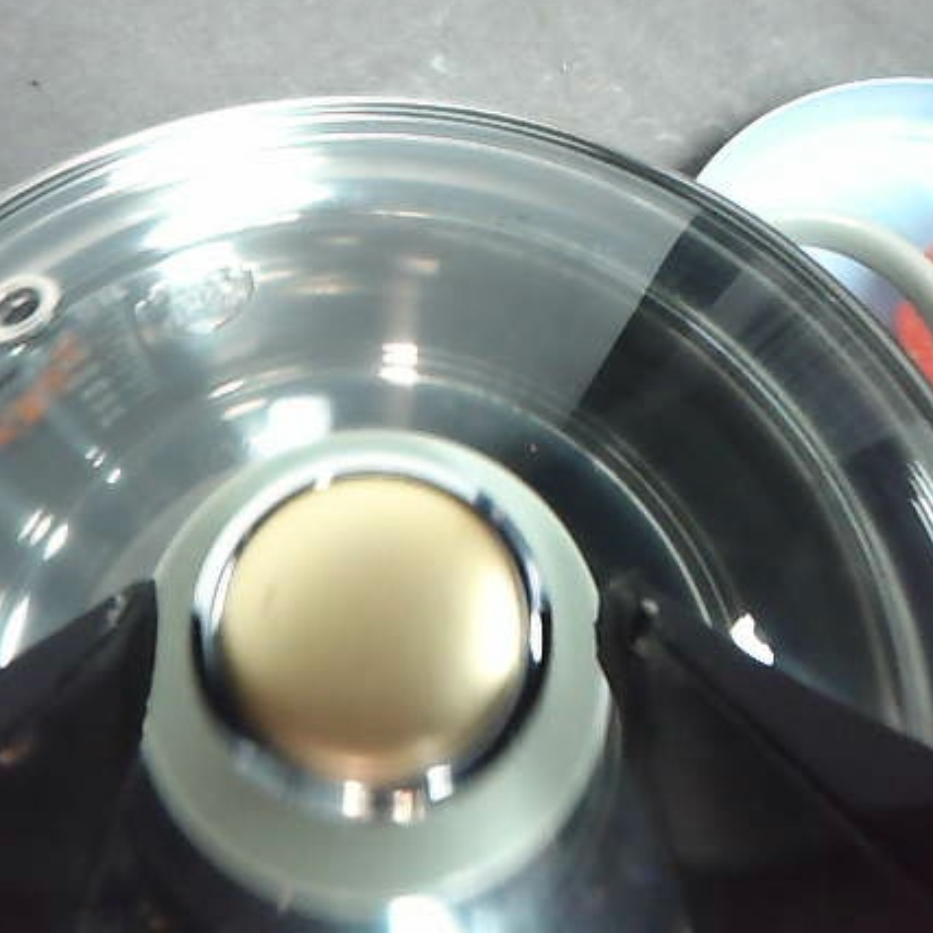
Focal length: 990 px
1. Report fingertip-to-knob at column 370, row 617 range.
0.7 cm
